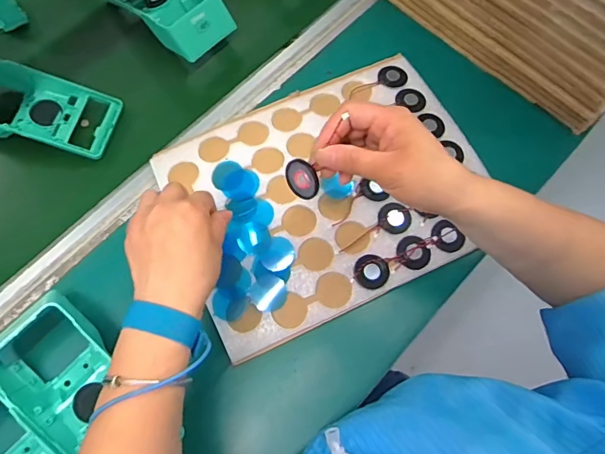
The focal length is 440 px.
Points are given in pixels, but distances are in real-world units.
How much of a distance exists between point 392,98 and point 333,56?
98 millimetres

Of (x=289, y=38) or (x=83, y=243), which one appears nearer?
(x=83, y=243)

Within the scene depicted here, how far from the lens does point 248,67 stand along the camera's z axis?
0.546 m

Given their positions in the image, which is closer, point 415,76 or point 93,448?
point 93,448

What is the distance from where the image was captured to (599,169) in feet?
6.254

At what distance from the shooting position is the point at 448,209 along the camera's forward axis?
0.327 m

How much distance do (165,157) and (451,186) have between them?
1.033ft

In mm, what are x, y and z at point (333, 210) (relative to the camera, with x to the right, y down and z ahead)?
(33, -17, 460)

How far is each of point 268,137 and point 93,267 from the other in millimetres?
232

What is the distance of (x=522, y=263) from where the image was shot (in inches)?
14.57

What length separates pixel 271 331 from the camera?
0.424 metres

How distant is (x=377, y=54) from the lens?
0.537m

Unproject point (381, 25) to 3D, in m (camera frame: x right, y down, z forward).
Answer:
(0.099, -0.255, 0.558)

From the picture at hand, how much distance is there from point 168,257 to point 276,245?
137mm

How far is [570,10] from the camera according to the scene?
402 mm

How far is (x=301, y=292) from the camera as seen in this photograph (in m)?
0.431

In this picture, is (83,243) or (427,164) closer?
(427,164)

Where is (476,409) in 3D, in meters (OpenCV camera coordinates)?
(0.123, 0.128, 0.311)

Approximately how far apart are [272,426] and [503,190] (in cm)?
29.3

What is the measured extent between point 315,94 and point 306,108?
0.021m

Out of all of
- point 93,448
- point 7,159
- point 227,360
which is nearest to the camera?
point 93,448

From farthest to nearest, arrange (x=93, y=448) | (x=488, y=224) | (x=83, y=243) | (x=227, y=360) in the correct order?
(x=83, y=243), (x=227, y=360), (x=488, y=224), (x=93, y=448)

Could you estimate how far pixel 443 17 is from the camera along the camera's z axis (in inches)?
20.46
